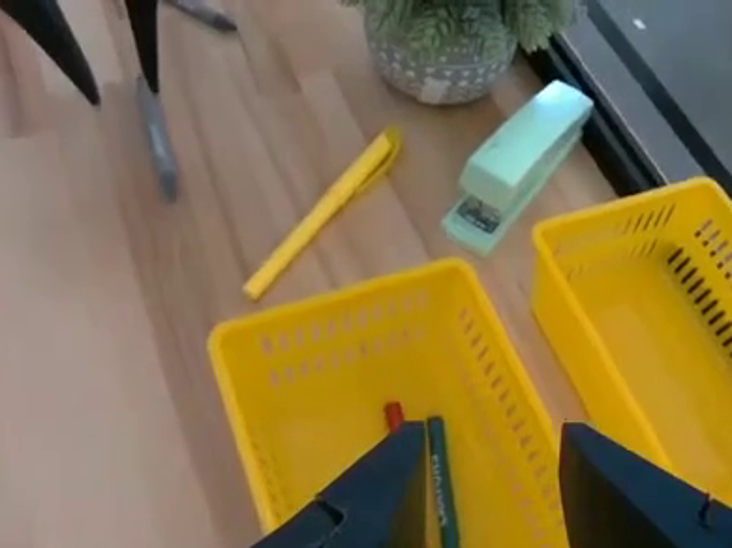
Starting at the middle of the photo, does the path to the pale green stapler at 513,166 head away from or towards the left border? away from
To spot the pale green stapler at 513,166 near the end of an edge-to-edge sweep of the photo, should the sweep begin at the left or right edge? left
